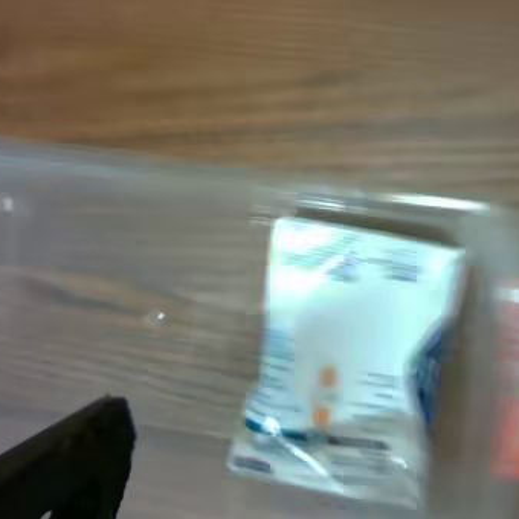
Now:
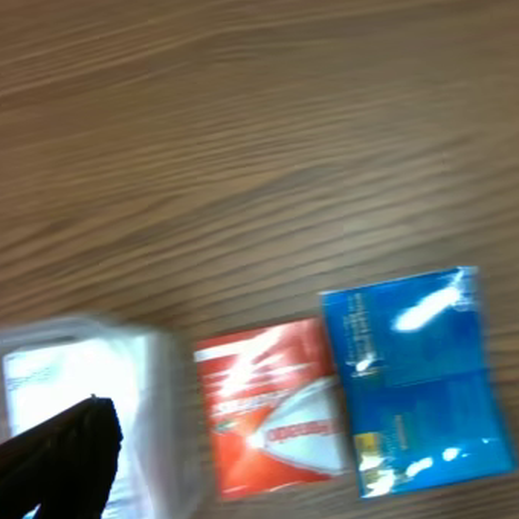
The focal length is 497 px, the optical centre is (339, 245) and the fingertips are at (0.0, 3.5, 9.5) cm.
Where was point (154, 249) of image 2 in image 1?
[444, 145]
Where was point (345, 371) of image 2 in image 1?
out of view
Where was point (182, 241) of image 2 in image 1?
[481, 147]
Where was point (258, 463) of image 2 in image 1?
out of view
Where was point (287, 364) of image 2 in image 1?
out of view
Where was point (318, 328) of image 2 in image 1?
out of view
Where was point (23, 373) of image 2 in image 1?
[303, 250]
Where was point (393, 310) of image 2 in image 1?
out of view
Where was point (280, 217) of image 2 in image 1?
out of view
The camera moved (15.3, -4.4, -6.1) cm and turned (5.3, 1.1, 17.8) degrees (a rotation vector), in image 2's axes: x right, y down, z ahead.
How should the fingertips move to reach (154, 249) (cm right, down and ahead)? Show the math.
Same point in image 1: (444, 145)
Lens distortion: small
Corrected for the turn = (444, 145) rotated by (-5.3, -1.1, -17.8) degrees = (405, 166)
Shift in x = 405 − 154 = 251 px
Pixels from centre = 405 − 339 = 66 px
Depth = (focal length × move right − pixels from centre × move ahead) / shift = (497 × 15.3 − 66 × (-6.1)) / 251 = (7604.1 − (-402.6)) / 251 = 8006.7 / 251 = 31.9 cm
Right of the camera = (x − centre x) × depth / focal length = (154 − 339) × 31.9 / 497 = -11.9 cm
Down from the camera = (y − centre y) × depth / focal length = (249 − 245) × 31.9 / 497 = 0.3 cm
From the fingertips = (right, down, depth) − fingertips = (-11.9, 0.3, 31.9) − (0.0, 3.5, 9.5) = (-11.9, -3.2, 22.4) cm
Between the fingers? no
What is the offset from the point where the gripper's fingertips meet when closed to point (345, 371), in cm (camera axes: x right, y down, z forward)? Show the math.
Same point in image 1: out of view, so can't triangulate
Depth by eye ≈ 26.8 cm
Right of the camera = (x − centre x) × depth / focal length = (345 − 339) × 26.8 / 497 = 0.3 cm
Down from the camera = (y − centre y) × depth / focal length = (371 − 245) × 26.8 / 497 = 6.8 cm
From the fingertips = (right, down, depth) − fingertips = (0.3, 6.8, 26.8) − (0.0, 3.5, 9.5) = (0.3, 3.3, 17.3) cm
Between the fingers? no
